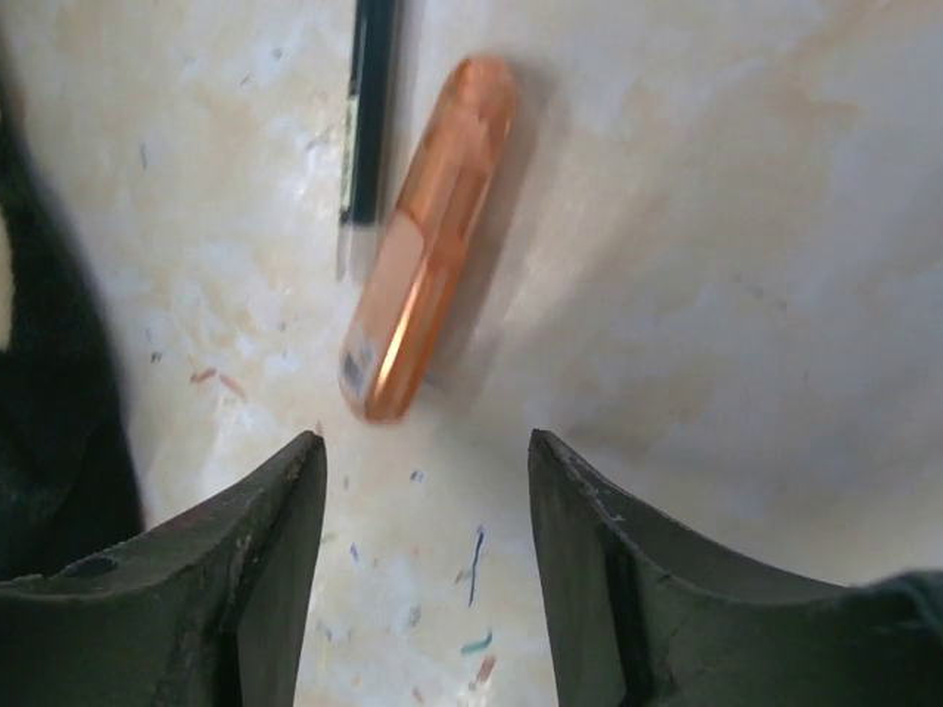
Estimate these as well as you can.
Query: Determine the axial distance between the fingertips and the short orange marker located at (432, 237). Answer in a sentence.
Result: Counting only the direction the gripper points, the short orange marker located at (432, 237) is ahead of the jaw tips by 3.2 centimetres.
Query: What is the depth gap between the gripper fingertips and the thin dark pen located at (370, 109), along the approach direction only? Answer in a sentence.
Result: In the pointing direction, the distance still to close between the jaws and the thin dark pen located at (370, 109) is 6.2 centimetres.
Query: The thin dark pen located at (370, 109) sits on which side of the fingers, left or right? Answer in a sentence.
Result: In the photo, the thin dark pen located at (370, 109) is found to the left of the gripper.
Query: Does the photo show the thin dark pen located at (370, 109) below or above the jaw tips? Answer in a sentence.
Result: In the photo, the thin dark pen located at (370, 109) is above the jaw tips.
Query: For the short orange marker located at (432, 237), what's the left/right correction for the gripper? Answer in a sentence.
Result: Measured left/right from the fingertips, the short orange marker located at (432, 237) sits 0.1 centimetres right.
